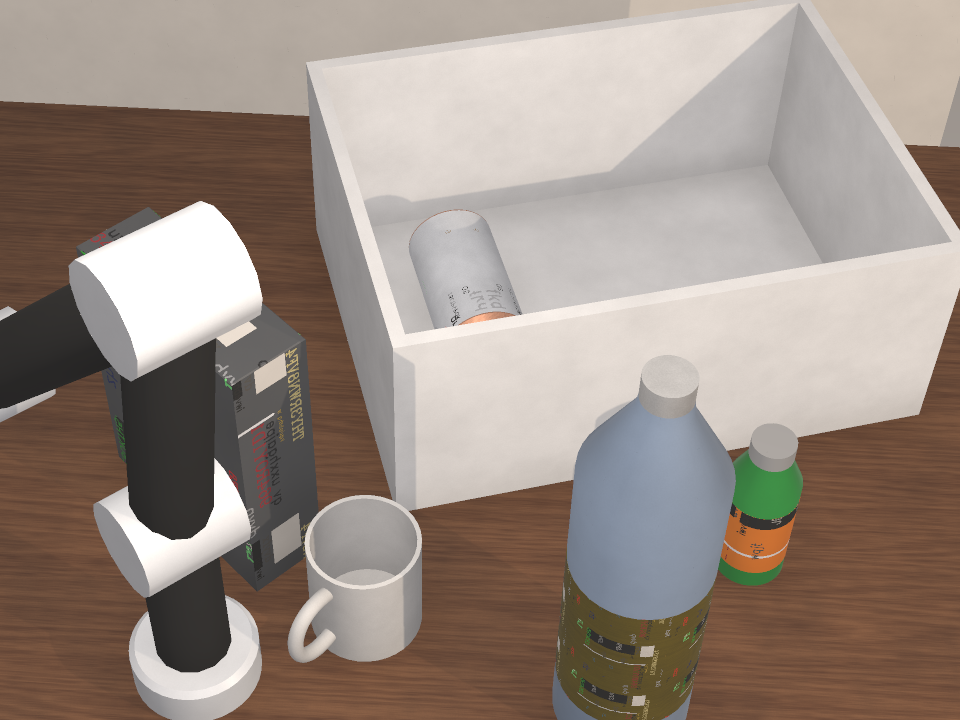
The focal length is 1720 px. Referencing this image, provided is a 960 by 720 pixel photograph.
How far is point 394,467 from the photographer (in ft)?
3.86

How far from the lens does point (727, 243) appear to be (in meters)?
1.40

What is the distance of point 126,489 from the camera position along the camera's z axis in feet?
3.23

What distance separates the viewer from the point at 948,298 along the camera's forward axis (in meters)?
1.19

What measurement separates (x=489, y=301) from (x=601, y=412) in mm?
132

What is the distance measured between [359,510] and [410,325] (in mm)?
243

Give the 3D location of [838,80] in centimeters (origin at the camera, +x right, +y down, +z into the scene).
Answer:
(27.1, -21.1, 129.8)

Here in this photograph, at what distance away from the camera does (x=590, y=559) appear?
3.122ft

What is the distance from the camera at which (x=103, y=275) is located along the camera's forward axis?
0.78m

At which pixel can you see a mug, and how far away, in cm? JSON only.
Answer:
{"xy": [360, 557], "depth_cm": 116.0}

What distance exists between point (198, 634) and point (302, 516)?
12.8 cm

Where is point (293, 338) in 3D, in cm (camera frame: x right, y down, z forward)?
(-11.2, -1.3, 103.2)

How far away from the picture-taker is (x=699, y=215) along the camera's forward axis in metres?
1.42

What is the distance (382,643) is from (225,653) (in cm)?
10.2

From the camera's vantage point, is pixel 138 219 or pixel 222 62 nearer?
pixel 138 219

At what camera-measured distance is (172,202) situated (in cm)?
142.3

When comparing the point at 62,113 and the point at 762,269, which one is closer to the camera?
the point at 762,269

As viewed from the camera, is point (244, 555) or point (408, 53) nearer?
point (244, 555)
